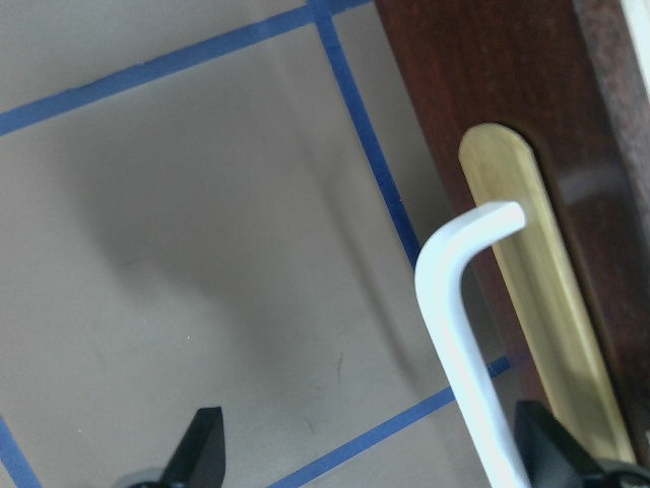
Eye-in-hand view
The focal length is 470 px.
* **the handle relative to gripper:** 1.8 cm to the right, 6.0 cm up and 3.6 cm back.
